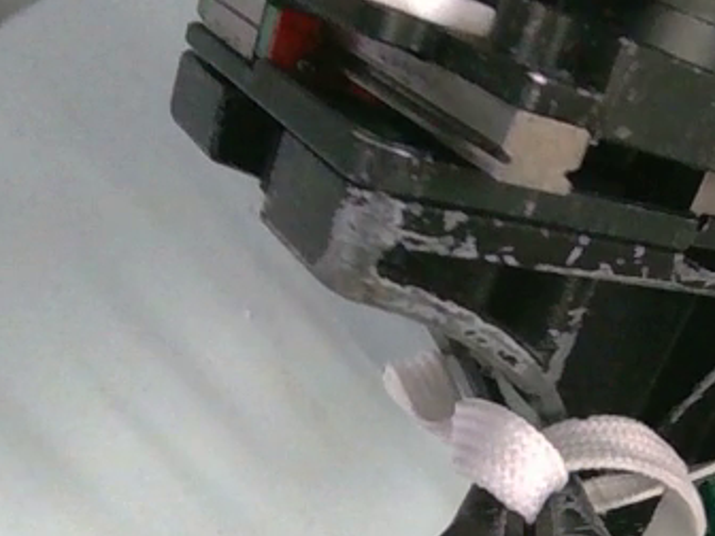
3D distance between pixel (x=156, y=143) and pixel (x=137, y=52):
28 millimeters
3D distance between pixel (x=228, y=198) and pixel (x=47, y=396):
76 millimeters
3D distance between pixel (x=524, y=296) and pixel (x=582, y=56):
37 millimeters
